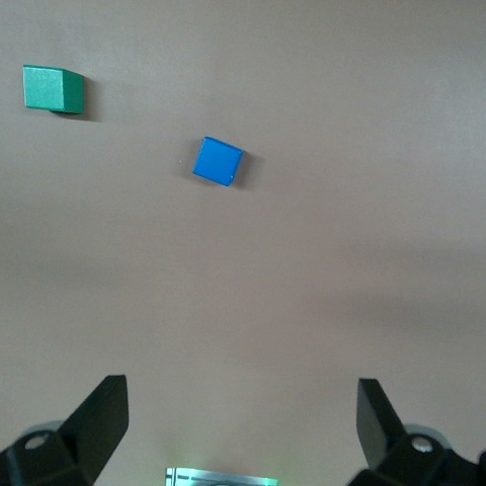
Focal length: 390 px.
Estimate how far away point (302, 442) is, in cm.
66.3
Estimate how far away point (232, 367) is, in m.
0.627
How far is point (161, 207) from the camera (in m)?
0.564
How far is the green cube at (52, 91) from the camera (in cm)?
45.9
